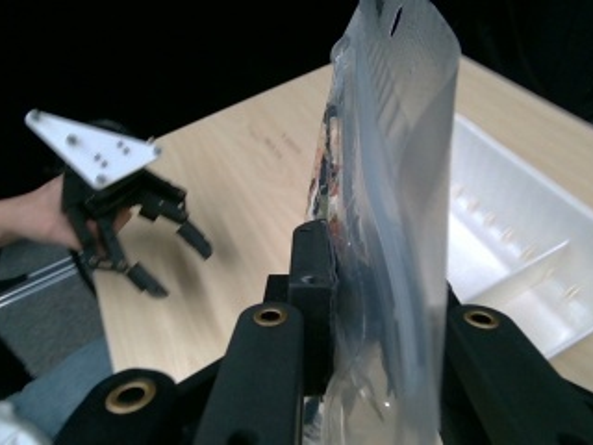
[INFO] the spot at pixel (551, 162) depth from viewpoint: 17.9 inches.
[INFO] the spot at pixel (75, 368)/the spot at pixel (471, 360) farther from lens: The spot at pixel (75, 368).
[INFO] nearer of the spot at pixel (67, 314) and the spot at pixel (586, 266): The spot at pixel (586, 266).
[INFO] depth order the spot at pixel (549, 136) vs the spot at pixel (145, 410) - farther: The spot at pixel (549, 136).
[INFO] true distance the spot at pixel (586, 266) to the spot at pixel (145, 410): 14.3 inches.
